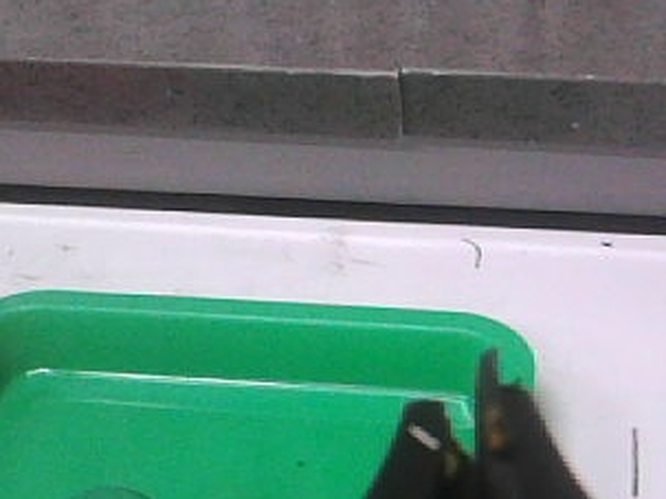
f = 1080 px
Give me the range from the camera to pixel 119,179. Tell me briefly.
I'd estimate 63 centimetres.

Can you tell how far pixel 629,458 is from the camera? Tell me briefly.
Depth: 44 centimetres.

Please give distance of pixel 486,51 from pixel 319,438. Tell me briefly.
About 22 centimetres.

